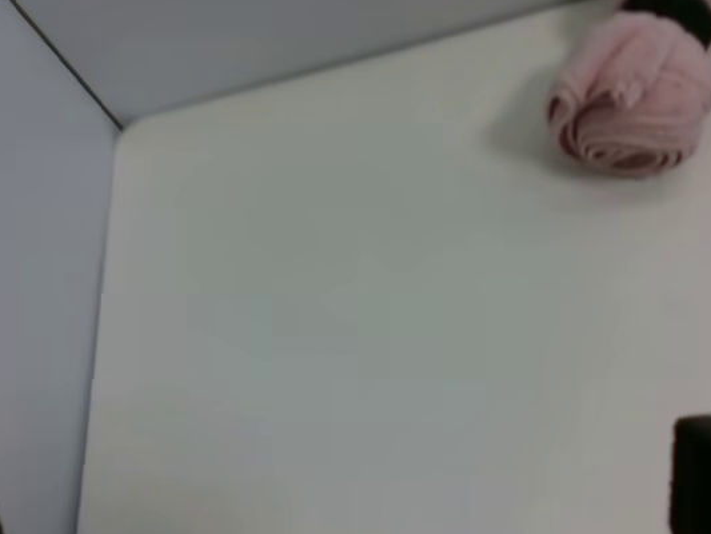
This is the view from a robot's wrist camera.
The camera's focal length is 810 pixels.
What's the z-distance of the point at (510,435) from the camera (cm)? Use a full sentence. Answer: The depth of the point at (510,435) is 47 cm.
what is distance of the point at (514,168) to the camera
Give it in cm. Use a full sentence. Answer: The range from the camera to the point at (514,168) is 57 cm.
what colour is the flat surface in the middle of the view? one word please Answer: white
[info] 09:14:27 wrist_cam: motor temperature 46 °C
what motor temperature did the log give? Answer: 46 °C
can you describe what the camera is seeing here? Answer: it's a view of a mostly empty white surface with pale grey panels along the left and top. a rolled pink cloth sits near the top right, with something black at its far end. there's also a dark shape poking in at the lower right edge, maybe part of the gripper.
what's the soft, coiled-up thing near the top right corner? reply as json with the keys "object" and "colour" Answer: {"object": "rolled cloth", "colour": "pink"}
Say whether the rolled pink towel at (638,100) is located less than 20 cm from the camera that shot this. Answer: no
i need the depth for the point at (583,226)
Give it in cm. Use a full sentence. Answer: Along the camera's viewing axis, the point at (583,226) is 53 cm out.
